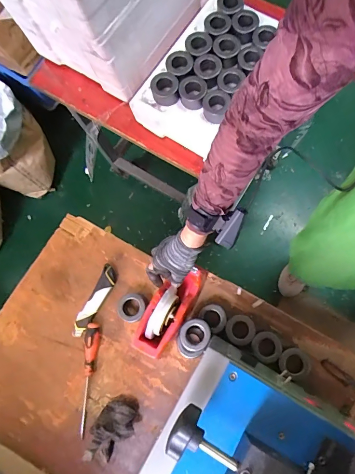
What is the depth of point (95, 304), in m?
0.702
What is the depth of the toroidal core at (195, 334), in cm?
63.9
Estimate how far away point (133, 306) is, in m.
0.664
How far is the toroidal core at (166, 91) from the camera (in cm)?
70.8
